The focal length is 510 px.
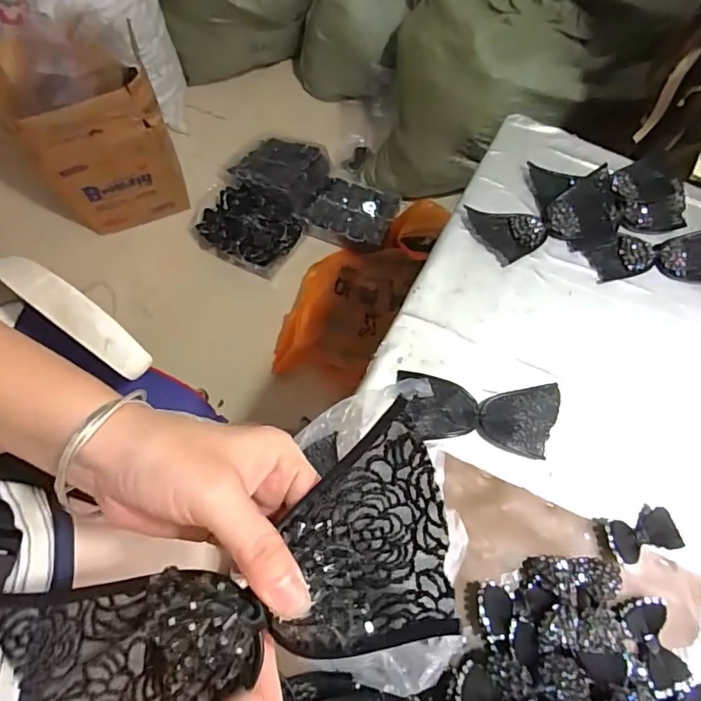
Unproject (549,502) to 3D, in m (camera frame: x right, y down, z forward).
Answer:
(0.238, 0.181, 0.602)

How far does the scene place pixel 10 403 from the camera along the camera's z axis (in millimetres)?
239

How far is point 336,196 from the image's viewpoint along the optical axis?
148.4 centimetres

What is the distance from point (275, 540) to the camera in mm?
214

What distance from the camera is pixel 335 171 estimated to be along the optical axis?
4.960ft

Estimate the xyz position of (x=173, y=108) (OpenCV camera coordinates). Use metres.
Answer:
(-0.556, -0.761, 1.589)

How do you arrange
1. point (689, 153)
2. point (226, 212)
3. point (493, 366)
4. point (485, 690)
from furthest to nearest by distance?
point (226, 212)
point (689, 153)
point (493, 366)
point (485, 690)

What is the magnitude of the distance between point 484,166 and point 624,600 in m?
0.59

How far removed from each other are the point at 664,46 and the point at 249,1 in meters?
1.12

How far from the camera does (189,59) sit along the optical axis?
1594 mm

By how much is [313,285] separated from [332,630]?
124.7cm

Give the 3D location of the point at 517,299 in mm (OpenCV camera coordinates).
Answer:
(229, -70, 694)

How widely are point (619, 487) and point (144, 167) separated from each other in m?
1.32

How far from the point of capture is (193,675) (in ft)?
0.70

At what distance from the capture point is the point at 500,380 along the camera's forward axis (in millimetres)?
646

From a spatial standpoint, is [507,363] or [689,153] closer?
[507,363]

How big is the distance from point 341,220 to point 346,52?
52.8 cm

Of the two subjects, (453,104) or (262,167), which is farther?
(262,167)

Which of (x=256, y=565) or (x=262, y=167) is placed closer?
(x=256, y=565)

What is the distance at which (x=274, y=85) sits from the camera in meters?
1.66

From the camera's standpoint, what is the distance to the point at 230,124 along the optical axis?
1664 mm

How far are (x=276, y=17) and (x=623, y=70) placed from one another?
982 mm

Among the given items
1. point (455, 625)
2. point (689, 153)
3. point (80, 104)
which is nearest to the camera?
point (455, 625)
